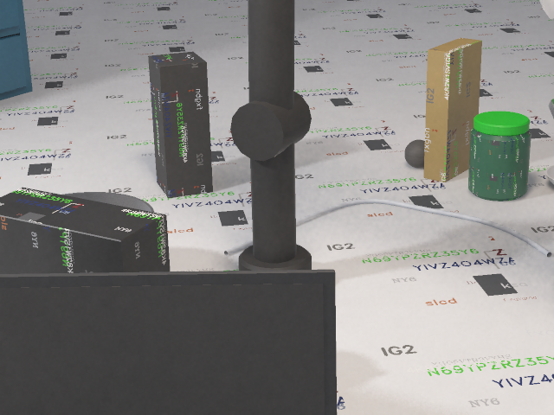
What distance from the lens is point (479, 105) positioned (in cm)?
186.5

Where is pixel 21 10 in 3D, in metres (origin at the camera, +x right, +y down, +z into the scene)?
(-0.492, -0.379, 1.975)

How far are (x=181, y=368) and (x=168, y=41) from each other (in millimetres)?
1791

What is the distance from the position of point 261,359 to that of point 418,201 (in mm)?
715

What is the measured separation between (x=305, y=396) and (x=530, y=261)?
55.7cm

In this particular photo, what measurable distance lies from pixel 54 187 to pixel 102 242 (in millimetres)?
753

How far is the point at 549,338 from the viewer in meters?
1.05

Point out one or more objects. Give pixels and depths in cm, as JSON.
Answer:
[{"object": "jar", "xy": [499, 156], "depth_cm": 138.5}]

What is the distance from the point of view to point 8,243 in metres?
0.83

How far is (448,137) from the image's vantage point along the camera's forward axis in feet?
4.82

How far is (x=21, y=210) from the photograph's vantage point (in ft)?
2.75

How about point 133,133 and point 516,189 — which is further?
point 133,133

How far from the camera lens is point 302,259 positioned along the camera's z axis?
3.807 ft

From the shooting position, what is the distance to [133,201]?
1190 millimetres

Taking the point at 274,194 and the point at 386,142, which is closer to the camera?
the point at 274,194

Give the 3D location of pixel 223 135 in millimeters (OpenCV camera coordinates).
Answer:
(-90, -122, 1732)

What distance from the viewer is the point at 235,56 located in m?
2.28
